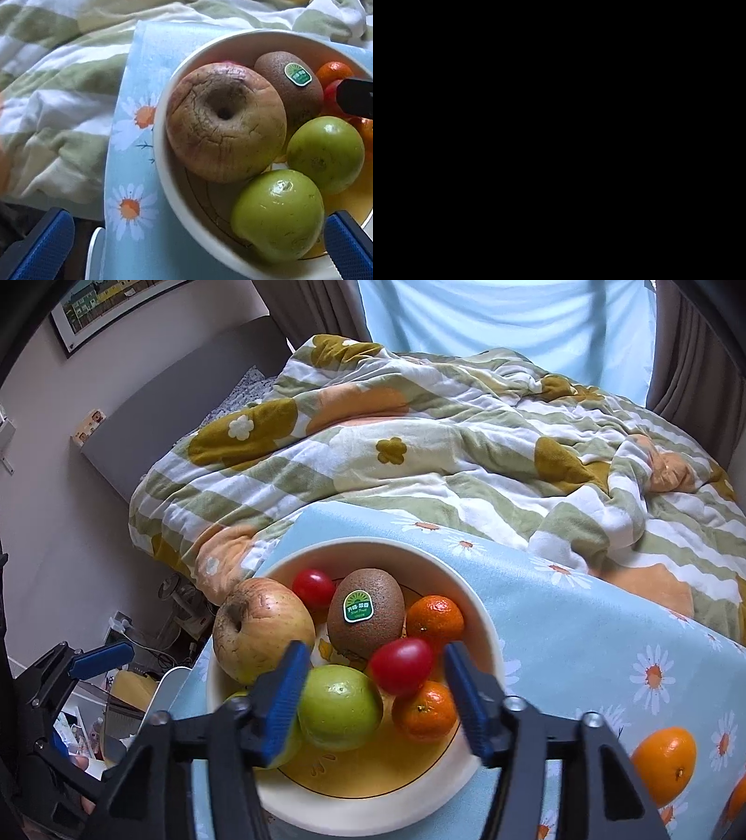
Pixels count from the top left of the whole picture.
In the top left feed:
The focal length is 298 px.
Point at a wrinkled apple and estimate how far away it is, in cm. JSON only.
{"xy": [227, 122], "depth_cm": 15.8}
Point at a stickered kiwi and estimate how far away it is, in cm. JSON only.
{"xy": [292, 85], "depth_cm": 20.0}
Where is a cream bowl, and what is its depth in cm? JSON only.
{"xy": [299, 276], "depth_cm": 14.4}
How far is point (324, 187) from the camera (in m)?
0.169
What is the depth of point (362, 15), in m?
0.519
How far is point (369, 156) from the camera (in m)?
0.196
